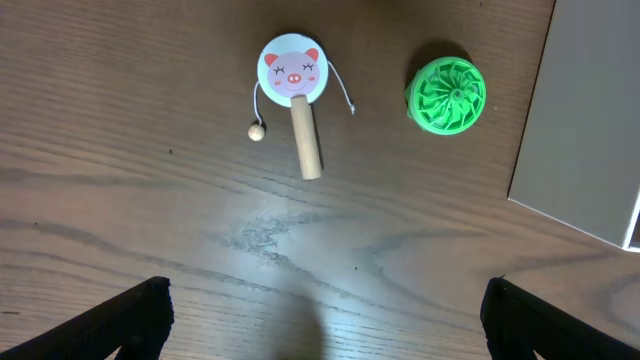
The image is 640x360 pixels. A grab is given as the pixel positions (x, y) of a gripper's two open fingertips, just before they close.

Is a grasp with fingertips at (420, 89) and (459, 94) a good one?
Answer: No

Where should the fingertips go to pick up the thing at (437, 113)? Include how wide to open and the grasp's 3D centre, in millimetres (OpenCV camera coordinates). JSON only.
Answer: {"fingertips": [[435, 45], [443, 146]], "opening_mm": 72, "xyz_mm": [85, -60, 236]}

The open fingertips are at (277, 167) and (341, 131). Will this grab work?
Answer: Yes

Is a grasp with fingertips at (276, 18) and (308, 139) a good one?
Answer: No

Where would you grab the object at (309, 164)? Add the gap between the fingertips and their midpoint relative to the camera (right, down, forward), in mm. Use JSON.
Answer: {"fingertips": [[266, 122], [346, 46]], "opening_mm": 79, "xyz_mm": [-12, -69, 235]}

